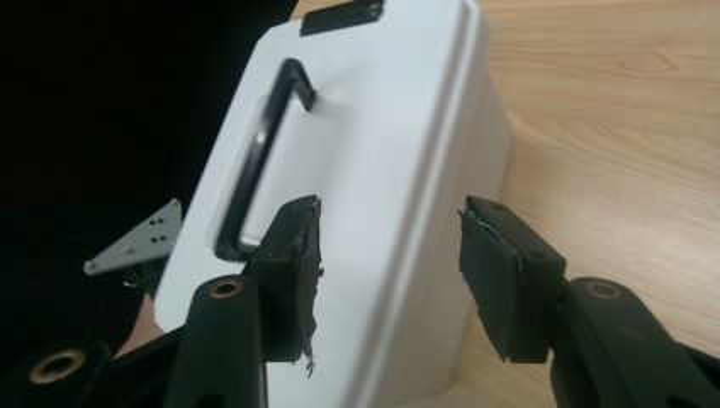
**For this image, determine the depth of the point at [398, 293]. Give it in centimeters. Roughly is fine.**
around 16 centimeters

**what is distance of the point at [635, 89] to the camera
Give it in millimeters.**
around 269 millimeters

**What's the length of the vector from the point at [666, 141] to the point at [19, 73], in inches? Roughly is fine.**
around 47 inches

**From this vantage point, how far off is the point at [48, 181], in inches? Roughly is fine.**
around 36 inches

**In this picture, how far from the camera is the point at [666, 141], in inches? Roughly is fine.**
around 10 inches

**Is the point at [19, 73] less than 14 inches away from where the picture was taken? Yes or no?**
no

